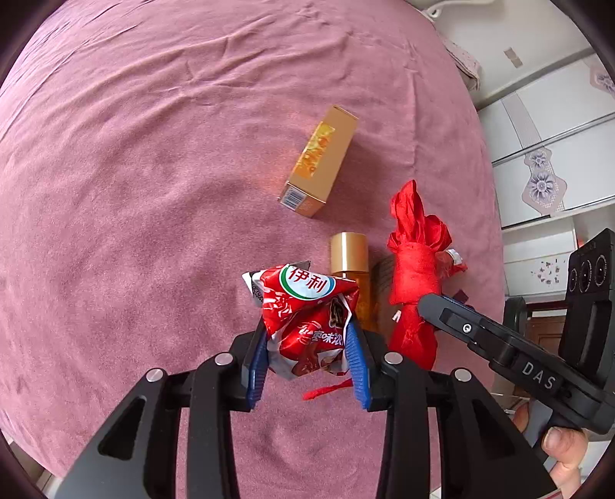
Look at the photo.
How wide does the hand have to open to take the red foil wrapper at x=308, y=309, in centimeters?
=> 3.8 centimetres.
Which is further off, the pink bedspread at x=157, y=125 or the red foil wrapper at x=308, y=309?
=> The pink bedspread.
